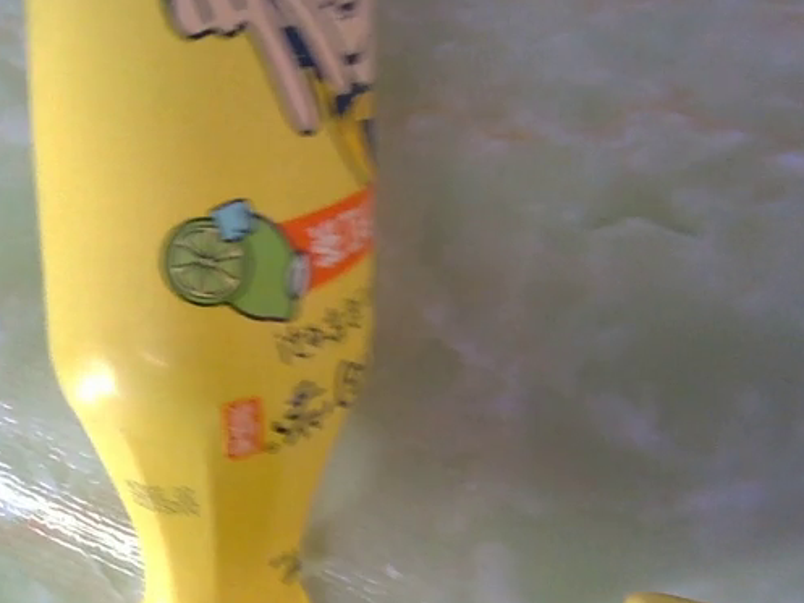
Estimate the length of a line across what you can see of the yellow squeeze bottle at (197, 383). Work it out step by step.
Actual size ≈ 5.7 cm
Edges: (60, 383), (359, 383)
Apparent size = 359 − 60 = 299 px
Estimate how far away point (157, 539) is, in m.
0.125
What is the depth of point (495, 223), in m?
0.166
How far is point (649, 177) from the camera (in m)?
0.163
